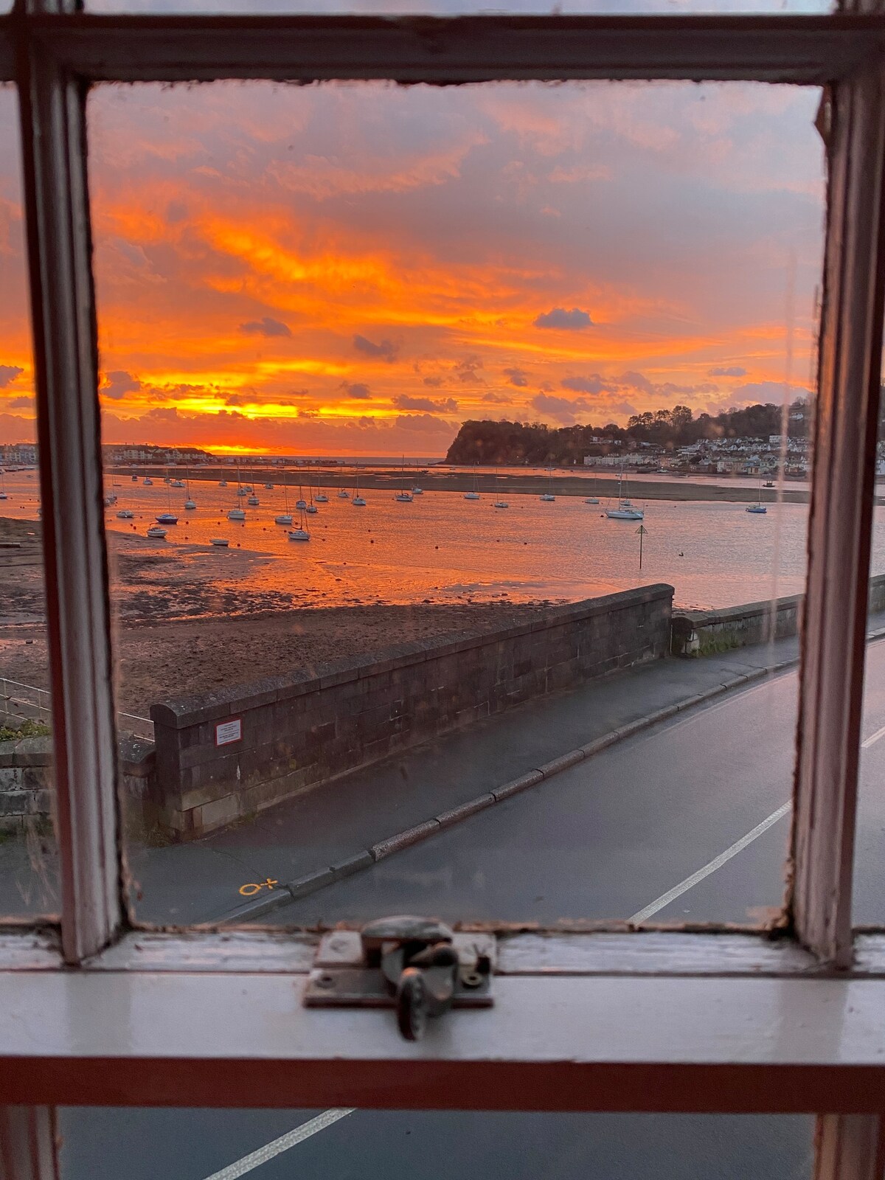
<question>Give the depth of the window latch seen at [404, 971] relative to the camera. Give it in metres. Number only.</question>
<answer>0.315</answer>
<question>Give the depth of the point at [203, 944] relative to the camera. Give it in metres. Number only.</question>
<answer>0.346</answer>
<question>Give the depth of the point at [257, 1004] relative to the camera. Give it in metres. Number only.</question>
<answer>0.320</answer>
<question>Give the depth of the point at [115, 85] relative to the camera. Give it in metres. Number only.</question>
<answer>0.340</answer>
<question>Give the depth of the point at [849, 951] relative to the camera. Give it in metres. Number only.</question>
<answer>0.330</answer>
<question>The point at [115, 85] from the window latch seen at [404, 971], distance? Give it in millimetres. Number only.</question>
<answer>360</answer>
